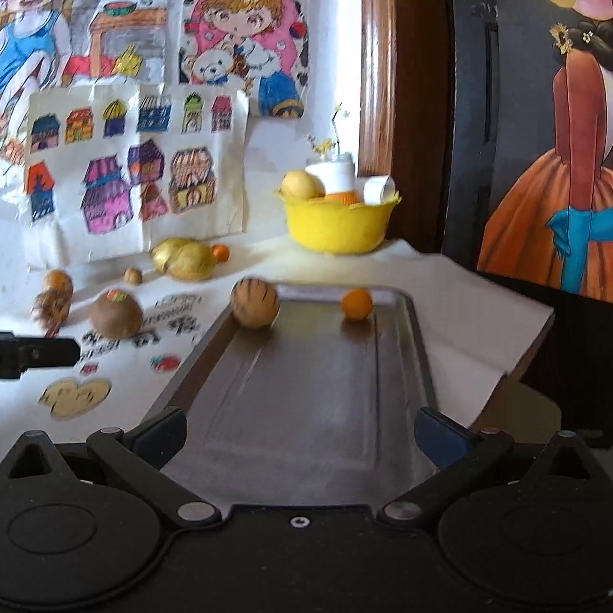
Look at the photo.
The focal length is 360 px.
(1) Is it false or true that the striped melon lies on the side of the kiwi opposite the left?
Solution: true
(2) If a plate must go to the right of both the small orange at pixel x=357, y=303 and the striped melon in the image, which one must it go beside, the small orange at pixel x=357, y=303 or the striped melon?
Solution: the small orange
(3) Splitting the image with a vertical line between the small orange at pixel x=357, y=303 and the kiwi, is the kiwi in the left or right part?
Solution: left
